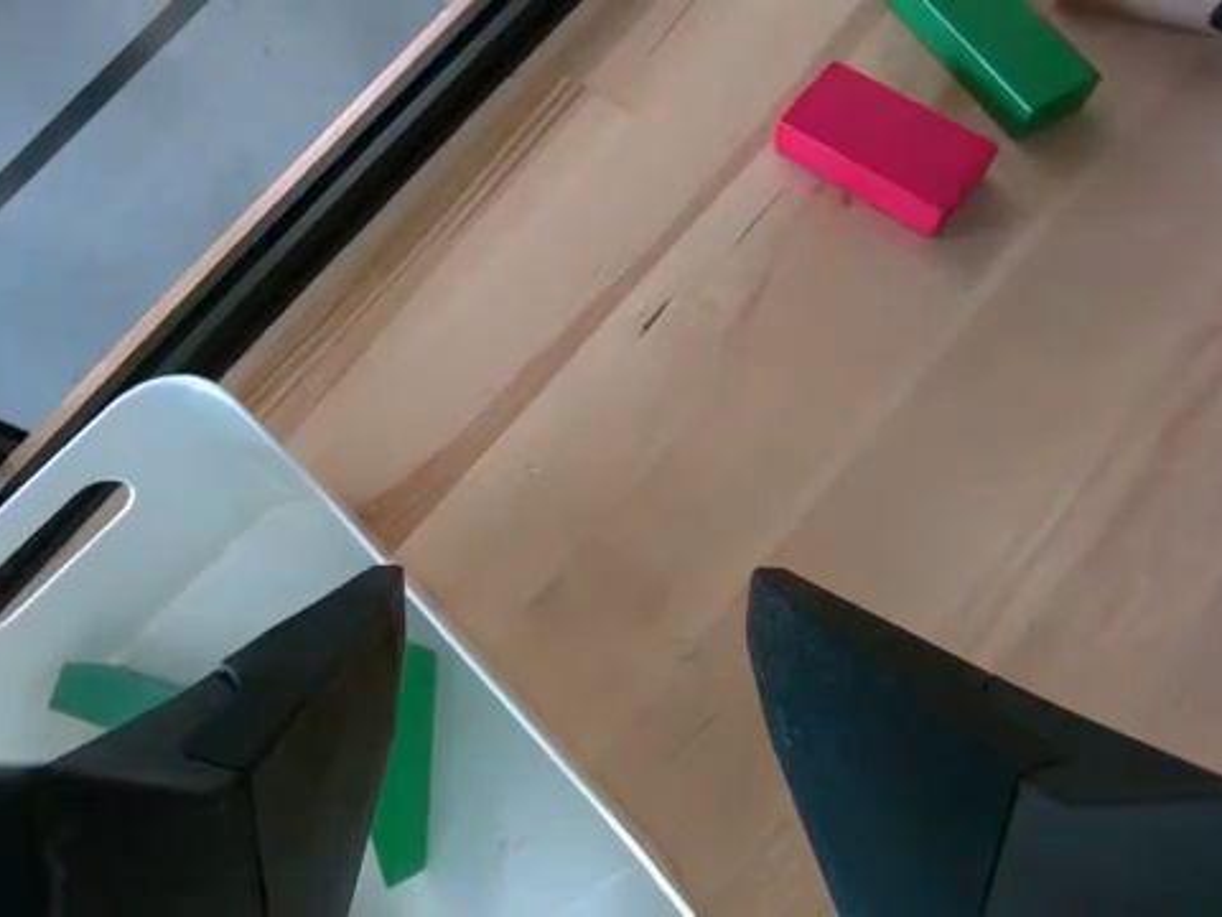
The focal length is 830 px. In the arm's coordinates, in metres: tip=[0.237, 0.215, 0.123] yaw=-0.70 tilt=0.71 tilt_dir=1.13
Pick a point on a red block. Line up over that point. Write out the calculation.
Red block: at (884, 149)
Spot straight below the gripper: (655, 688)
Gap right in the image ≈ 0.081 m
Gap up in the image ≈ 0.161 m
Image right, in the arm's axes = (cos(yaw), sin(yaw)) = (cos(-0.70), sin(-0.70)) = (0.765, -0.644)
Image up, in the arm's axes = (-sin(yaw), cos(yaw)) = (0.644, 0.765)
Move = gap right * image right + gap up * image up = 0.081 * (0.765, -0.644) + 0.161 * (0.644, 0.765) = (0.166, 0.071) m
New position = tip + move = (0.237, 0.215) + (0.166, 0.071) = (0.403, 0.286) m
Distance to move = sqrt(0.166^2 + 0.071^2) = 0.181 m
Already lined up (within 0.02 m)? 0.181 >= 0.02, so no
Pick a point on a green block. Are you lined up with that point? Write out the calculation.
Green block: at (999, 47)
Spot straight below the gripper: (655, 688)
Gap right in the image ≈ 0.120 m
Gap up in the image ≈ 0.194 m
Image right, in the arm's axes = (cos(yaw), sin(yaw)) = (cos(-0.70), sin(-0.70)) = (0.765, -0.644)
Image up, in the arm's axes = (-sin(yaw), cos(yaw)) = (0.644, 0.765)
Move = gap right * image right + gap up * image up = 0.120 * (0.765, -0.644) + 0.194 * (0.644, 0.765) = (0.217, 0.071) m
New position = tip + move = (0.237, 0.215) + (0.217, 0.071) = (0.454, 0.286) m
Distance to move = sqrt(0.217^2 + 0.071^2) = 0.228 m
Lined up (within 0.02 m)? 0.228 >= 0.02, so no
